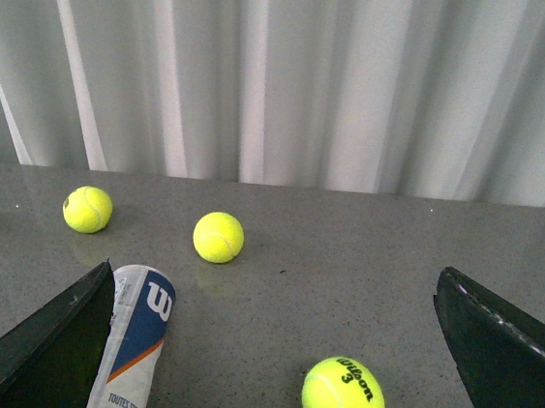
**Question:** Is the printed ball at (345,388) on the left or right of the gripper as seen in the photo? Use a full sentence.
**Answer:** With respect to the fingers, the printed ball at (345,388) is located on the right.

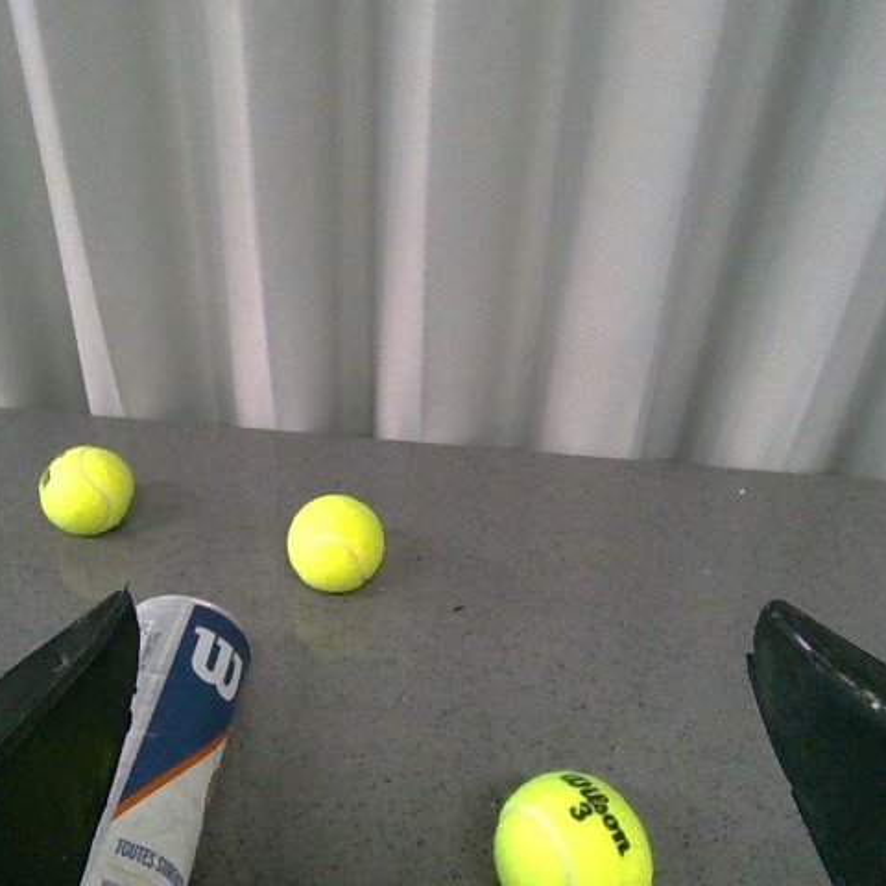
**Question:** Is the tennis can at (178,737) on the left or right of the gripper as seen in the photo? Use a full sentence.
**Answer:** With respect to the fingers, the tennis can at (178,737) is located on the left.

